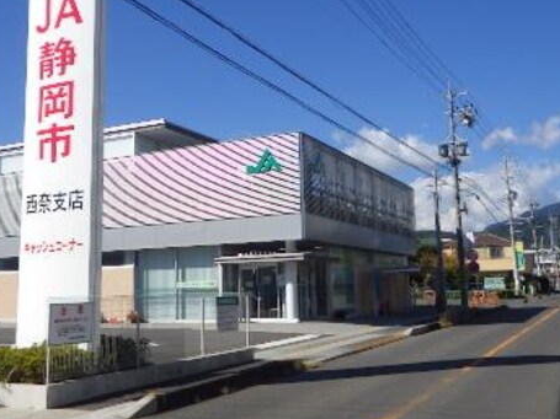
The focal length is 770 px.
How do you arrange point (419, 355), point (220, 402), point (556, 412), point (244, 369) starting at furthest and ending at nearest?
point (419, 355) > point (244, 369) > point (220, 402) > point (556, 412)

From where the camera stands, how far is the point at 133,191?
38.7m

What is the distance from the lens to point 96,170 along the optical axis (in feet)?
44.3

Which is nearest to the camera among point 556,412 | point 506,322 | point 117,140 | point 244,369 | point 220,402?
point 556,412

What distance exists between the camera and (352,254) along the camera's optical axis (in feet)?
135

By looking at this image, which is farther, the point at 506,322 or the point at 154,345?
the point at 506,322

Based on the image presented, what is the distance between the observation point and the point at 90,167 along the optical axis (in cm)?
1338

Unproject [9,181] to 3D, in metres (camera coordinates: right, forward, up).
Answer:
(-15.65, 43.88, 1.64)

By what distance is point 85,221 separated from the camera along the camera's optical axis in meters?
13.3

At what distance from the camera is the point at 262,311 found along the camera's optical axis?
3550 centimetres

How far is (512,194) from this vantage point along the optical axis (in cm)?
7728

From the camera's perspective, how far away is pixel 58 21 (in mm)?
14013

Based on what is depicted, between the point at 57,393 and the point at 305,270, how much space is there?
24.7 meters

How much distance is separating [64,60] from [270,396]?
22.9 ft

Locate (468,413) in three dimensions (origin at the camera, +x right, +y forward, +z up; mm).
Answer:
(2452, 10271, -2663)

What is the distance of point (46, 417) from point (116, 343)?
123 inches

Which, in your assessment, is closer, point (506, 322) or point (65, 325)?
point (65, 325)

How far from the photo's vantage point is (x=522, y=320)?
117ft

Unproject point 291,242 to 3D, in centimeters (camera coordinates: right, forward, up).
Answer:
(47, 3428, -146)

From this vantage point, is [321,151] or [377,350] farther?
[321,151]

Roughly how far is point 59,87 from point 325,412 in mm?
7442

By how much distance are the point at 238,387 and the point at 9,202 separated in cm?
3291

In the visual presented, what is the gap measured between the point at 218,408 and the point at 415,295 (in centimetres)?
5840
